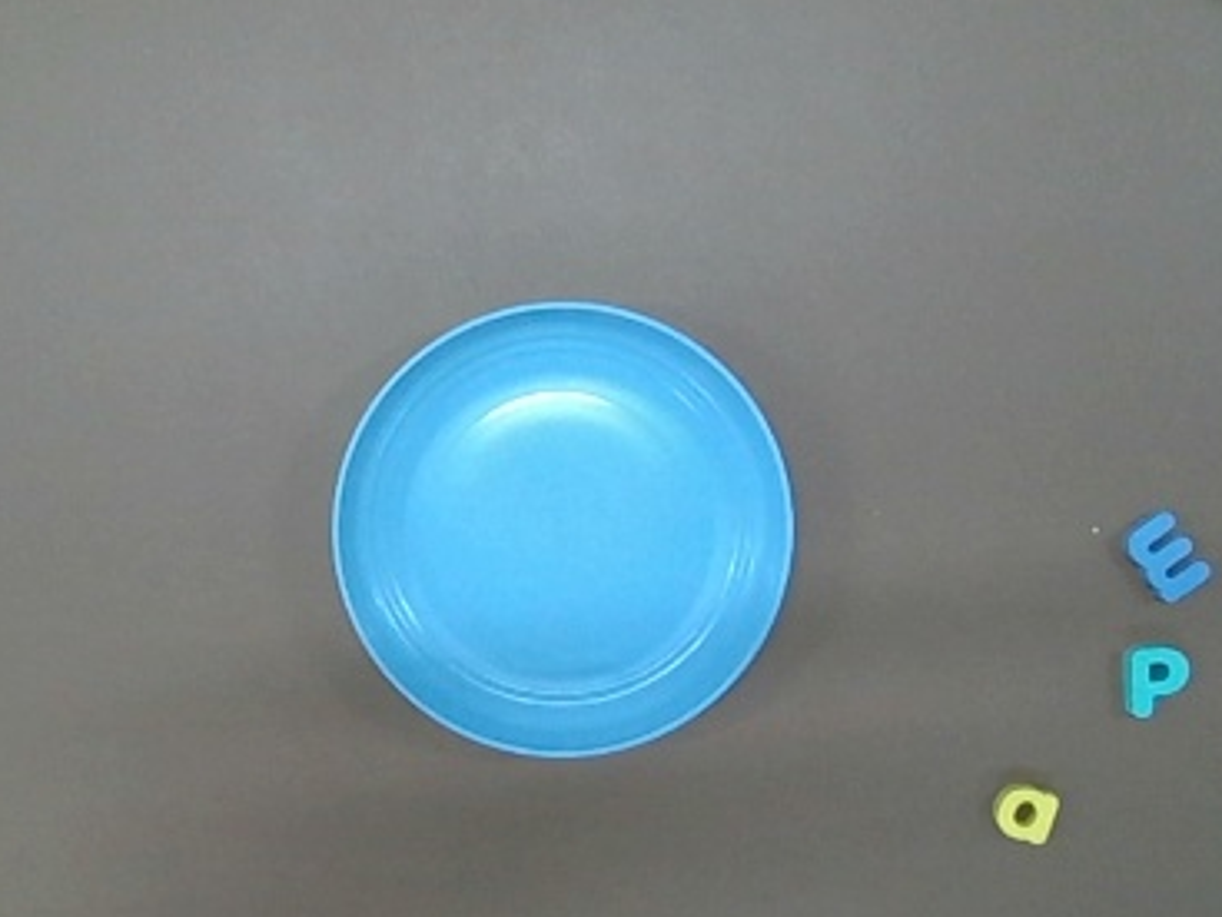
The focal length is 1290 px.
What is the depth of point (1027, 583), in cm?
57.2
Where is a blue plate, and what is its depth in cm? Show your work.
Pixel: (566, 529)
Opposite edges: (333, 529), (795, 529)
Size in pixels = 795 - 333 = 462 px
Real size ≈ 19.8 cm
Distance = focal length · real size / size in pixels = 1290 · 19.8 / 462 = 55.3 cm
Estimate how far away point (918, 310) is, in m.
0.563
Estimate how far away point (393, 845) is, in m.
0.597
